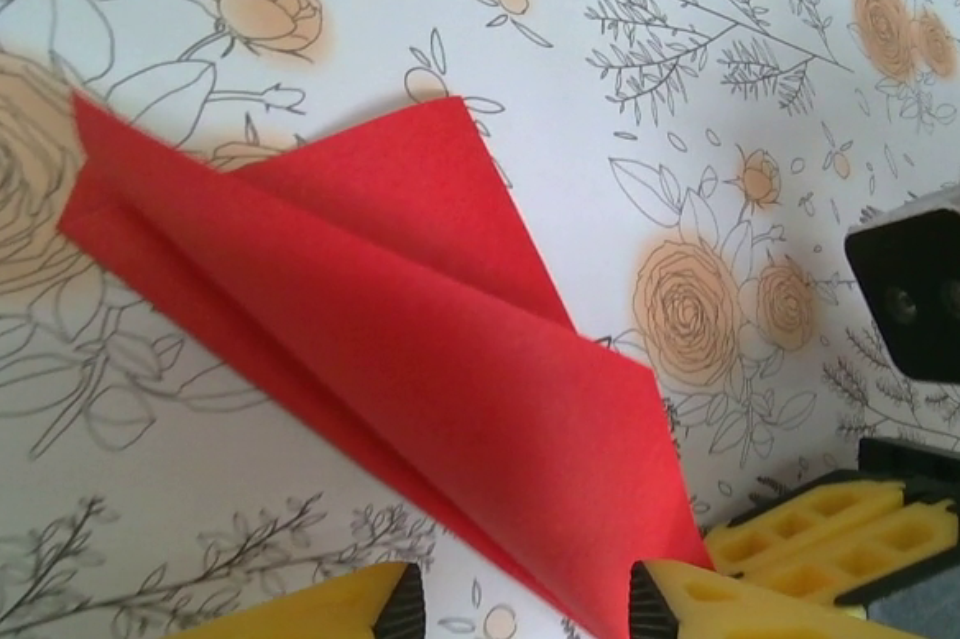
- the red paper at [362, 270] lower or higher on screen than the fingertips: higher
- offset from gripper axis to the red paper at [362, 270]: left: 2.9 centimeters, then up: 3.6 centimeters
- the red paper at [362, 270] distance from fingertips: 6.0 centimeters
